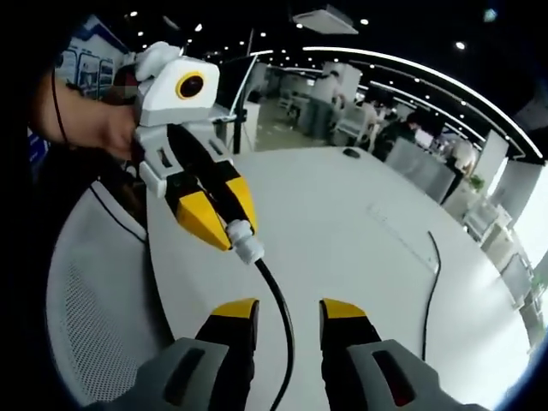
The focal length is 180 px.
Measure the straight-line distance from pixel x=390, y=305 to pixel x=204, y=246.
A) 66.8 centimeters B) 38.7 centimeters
B
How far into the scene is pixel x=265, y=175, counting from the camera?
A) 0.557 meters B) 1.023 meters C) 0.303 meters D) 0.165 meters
A
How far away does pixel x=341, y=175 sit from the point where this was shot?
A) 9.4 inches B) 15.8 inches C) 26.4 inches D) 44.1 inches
C
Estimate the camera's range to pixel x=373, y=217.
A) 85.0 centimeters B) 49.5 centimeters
B
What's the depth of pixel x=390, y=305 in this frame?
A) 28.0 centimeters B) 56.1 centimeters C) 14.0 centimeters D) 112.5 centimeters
A
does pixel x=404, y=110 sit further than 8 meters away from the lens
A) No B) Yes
A
